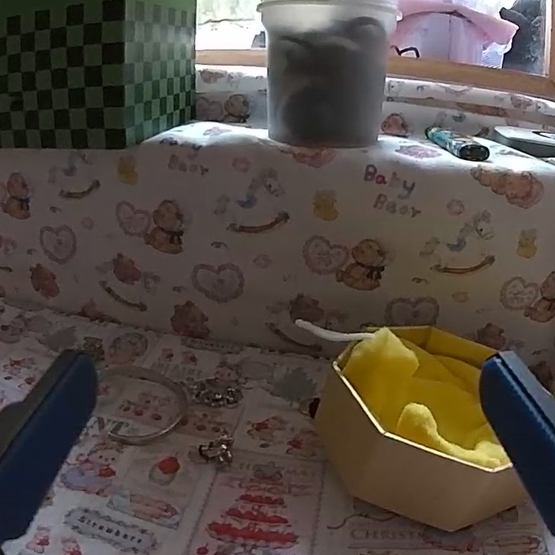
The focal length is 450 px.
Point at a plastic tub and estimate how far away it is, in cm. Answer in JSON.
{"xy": [328, 32], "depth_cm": 25.5}
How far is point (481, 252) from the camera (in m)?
0.259
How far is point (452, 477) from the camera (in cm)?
15.1
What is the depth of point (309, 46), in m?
0.260
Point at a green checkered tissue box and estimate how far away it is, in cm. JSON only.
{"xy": [73, 46], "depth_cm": 23.7}
